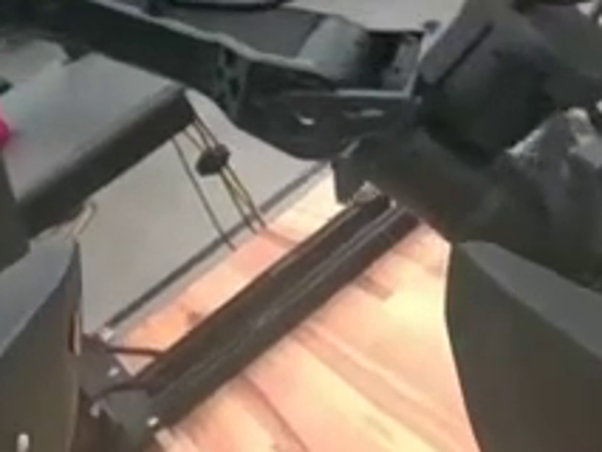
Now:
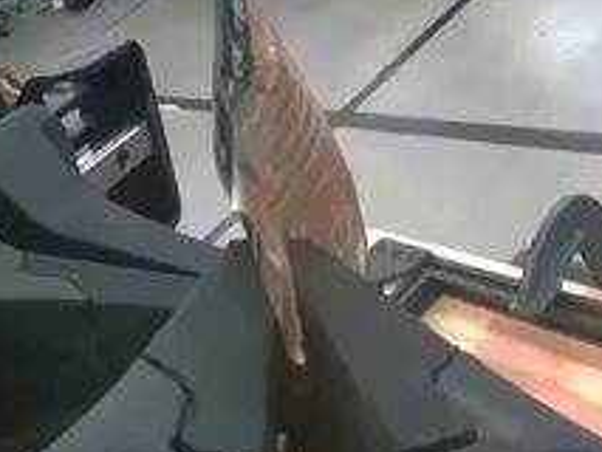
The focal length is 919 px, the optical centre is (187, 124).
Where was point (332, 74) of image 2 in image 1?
hidden
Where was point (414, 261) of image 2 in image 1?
hidden
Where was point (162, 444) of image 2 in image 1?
on the gripper
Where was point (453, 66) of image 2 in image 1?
hidden
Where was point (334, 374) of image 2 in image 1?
on the gripper
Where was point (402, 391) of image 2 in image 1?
on the gripper
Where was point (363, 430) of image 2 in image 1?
on the gripper
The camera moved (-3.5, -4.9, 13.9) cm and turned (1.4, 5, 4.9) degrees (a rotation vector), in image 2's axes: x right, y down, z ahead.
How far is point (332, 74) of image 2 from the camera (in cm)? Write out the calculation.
Same point in image 1: hidden, so can't triangulate
Estimated depth ≈ 344.1 cm
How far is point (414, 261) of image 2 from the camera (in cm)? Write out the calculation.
Same point in image 1: hidden, so can't triangulate
Estimated depth ≈ 69.5 cm
